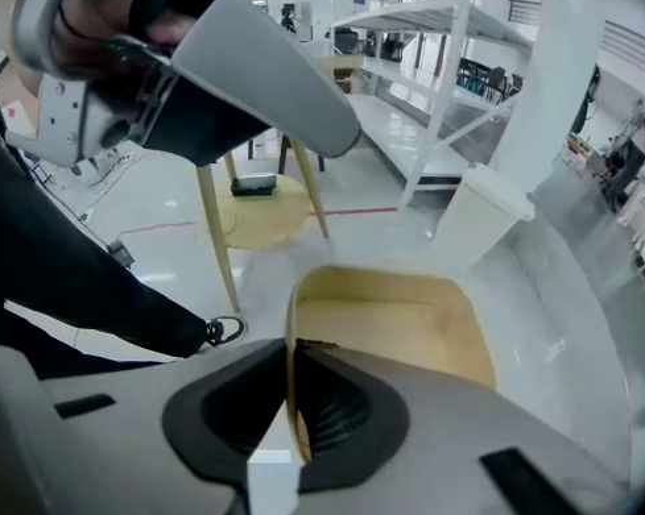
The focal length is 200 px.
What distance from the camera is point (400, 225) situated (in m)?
1.044

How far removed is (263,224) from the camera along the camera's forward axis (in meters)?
0.610

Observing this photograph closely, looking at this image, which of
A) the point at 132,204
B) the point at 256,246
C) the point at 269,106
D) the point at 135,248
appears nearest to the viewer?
the point at 269,106

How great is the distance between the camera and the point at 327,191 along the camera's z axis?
1.168 meters

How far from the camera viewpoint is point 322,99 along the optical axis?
67mm

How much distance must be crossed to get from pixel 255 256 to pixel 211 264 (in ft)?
0.697

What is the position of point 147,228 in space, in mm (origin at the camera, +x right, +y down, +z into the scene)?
(-1050, -157, 906)

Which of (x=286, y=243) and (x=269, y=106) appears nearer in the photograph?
(x=269, y=106)

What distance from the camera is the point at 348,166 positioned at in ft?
4.404

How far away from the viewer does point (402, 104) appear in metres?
1.712

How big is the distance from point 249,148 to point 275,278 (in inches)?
52.49

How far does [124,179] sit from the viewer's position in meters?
1.190

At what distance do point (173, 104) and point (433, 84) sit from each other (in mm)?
1271

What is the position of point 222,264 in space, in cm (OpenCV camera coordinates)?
(-30.1, 2.4, 55.0)

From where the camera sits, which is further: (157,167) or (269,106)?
(157,167)

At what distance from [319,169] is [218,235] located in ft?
3.352

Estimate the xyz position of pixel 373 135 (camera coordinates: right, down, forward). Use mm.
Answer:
(406, -891, 1308)

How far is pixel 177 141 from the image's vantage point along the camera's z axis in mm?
84

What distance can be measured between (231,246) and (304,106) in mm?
559

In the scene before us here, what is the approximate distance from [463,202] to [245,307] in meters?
0.989

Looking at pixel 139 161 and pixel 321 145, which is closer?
pixel 321 145

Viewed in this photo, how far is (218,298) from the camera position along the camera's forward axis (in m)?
0.746

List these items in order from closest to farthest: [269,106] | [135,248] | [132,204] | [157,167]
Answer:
[269,106]
[135,248]
[132,204]
[157,167]
